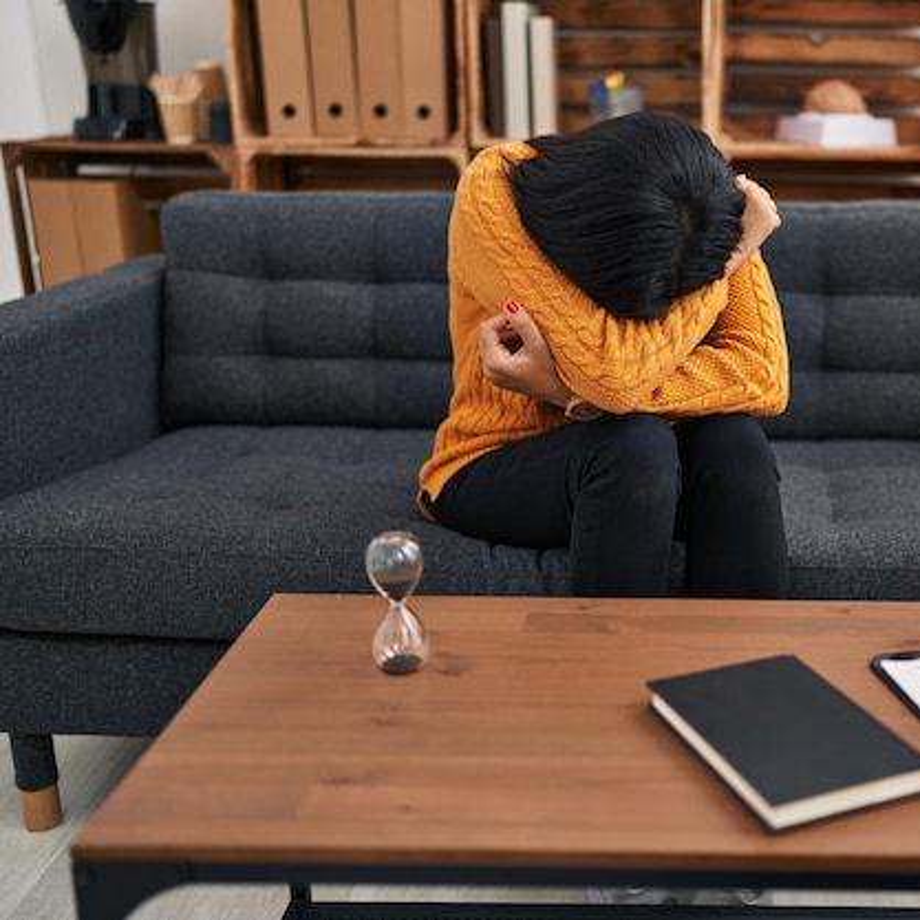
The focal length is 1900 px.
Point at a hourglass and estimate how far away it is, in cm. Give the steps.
Pixel: (398, 590)
Edge pixels: (391, 530), (402, 674)
Size in the image = √((402 − 391)² + (674 − 530)²) = 144 px
Actual size ≈ 11.6 cm
Depth = focal length × actual size / size in the image = 1900 × 11.6 / 144 = 153.1 cm
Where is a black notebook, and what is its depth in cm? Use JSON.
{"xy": [790, 740], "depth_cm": 139.0}
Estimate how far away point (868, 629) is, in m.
1.631
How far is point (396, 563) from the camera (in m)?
1.515
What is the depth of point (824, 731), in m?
1.407
